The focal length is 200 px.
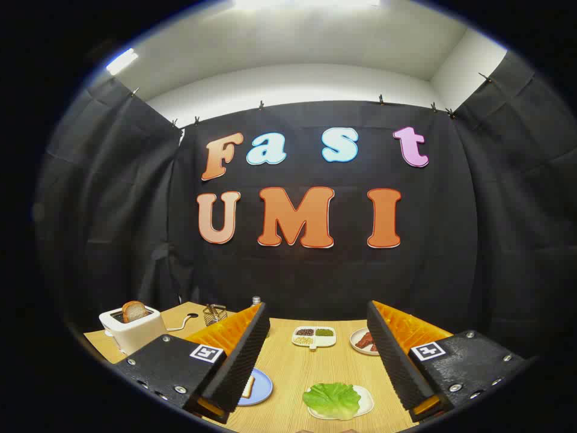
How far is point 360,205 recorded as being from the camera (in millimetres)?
853

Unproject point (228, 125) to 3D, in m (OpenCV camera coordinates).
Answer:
(-0.427, -0.689, 1.153)

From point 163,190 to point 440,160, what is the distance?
67.45 inches

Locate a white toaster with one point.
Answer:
(133, 329)

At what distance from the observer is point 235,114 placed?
45.79 inches

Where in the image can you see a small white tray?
[365,402]

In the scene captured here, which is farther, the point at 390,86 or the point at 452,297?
the point at 390,86

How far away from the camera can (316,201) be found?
2.951ft

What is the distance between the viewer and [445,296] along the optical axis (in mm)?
660

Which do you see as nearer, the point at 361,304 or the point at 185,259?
the point at 361,304

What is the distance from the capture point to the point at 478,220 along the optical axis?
2.183ft

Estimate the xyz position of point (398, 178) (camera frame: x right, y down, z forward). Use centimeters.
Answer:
(52.1, -22.0, 83.1)

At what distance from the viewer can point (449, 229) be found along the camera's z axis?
2.361ft

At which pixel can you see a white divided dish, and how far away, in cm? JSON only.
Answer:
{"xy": [314, 337], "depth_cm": 55.8}

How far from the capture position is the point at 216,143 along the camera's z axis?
44.84 inches

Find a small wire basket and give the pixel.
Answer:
(216, 313)

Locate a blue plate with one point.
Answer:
(261,388)

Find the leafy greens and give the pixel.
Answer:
(332, 399)

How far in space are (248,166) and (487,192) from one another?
1300 mm

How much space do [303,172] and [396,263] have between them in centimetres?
66.6

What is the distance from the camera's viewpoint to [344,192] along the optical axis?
87.8cm

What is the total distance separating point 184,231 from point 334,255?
90.7 cm
